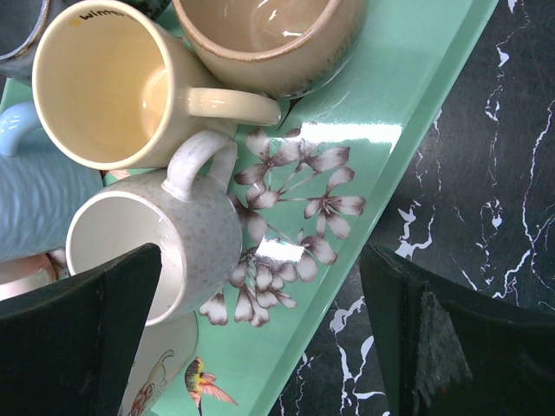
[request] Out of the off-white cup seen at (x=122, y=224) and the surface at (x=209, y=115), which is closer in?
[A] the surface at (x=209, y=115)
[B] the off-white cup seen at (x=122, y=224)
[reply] A
